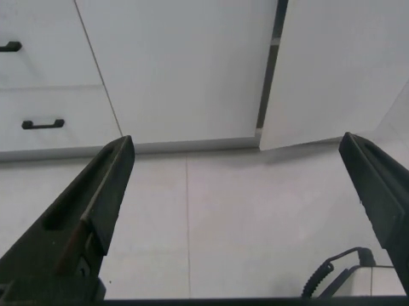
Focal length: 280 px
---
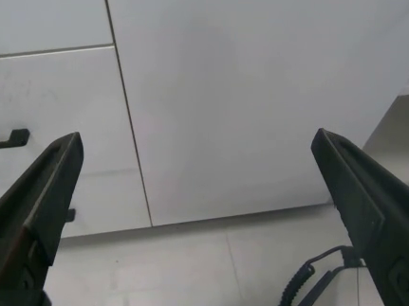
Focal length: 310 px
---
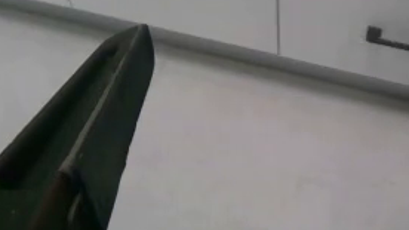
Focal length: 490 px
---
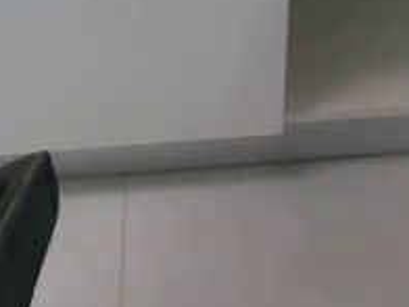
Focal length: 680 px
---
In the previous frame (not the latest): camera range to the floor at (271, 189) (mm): 764
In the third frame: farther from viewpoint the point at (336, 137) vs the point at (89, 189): point at (336, 137)
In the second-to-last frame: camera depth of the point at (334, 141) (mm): 791
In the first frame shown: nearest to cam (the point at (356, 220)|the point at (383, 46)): point at (383, 46)
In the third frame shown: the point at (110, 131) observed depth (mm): 102
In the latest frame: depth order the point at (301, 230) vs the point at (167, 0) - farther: point at (301, 230)
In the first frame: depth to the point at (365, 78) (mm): 693
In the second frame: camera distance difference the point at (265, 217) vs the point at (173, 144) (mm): 335
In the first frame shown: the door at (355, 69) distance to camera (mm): 669
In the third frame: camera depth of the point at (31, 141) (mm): 92
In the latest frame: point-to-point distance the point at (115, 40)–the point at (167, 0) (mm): 72
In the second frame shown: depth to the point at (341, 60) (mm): 399
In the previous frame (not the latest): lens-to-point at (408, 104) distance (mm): 811
